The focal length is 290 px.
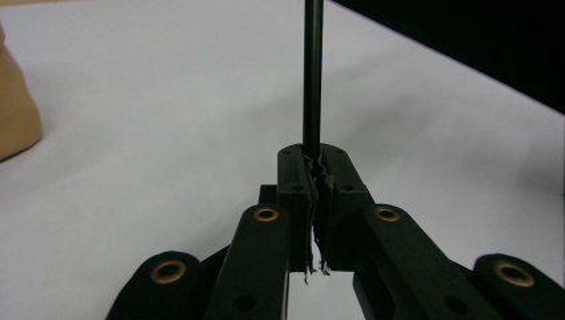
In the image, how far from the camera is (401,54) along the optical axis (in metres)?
0.427

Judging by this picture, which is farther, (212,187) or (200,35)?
(200,35)

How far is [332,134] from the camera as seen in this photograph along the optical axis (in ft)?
0.818

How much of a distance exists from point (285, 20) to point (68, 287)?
1.309 feet

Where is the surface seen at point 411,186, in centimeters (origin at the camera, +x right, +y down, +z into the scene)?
(10.1, 2.1, 22.5)

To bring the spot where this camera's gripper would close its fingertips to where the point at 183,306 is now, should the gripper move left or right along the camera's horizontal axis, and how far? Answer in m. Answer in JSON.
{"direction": "left", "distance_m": 0.028}

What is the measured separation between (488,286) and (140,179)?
172 mm

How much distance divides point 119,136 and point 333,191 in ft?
0.553

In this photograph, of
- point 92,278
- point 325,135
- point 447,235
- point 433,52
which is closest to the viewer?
point 92,278

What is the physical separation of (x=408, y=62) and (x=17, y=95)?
1.393ft

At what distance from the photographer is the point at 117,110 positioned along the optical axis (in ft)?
0.690

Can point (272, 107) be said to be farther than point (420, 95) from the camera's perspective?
No

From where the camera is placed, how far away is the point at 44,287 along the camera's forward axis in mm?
124

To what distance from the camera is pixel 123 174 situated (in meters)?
0.173

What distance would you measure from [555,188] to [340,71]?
0.239 m

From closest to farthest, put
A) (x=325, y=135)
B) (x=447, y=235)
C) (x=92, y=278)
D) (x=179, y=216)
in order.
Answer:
(x=92, y=278) < (x=179, y=216) < (x=447, y=235) < (x=325, y=135)

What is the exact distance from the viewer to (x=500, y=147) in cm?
29.9

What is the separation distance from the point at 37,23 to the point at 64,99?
12.4cm

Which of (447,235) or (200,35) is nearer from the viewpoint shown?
(447,235)

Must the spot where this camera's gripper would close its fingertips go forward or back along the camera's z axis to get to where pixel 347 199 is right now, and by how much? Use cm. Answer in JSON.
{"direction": "back", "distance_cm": 3.5}

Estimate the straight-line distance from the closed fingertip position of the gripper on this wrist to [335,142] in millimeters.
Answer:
136

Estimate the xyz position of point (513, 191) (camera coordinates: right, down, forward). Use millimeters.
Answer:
(204, 28, 251)

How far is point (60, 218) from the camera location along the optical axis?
0.146 metres

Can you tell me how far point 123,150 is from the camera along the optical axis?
0.610 feet

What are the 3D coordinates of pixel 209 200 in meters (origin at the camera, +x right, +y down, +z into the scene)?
(-0.043, 0.025, 0.174)

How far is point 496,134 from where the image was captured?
1.038 ft

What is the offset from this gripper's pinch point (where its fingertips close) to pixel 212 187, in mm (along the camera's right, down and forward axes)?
(-54, 11, 69)
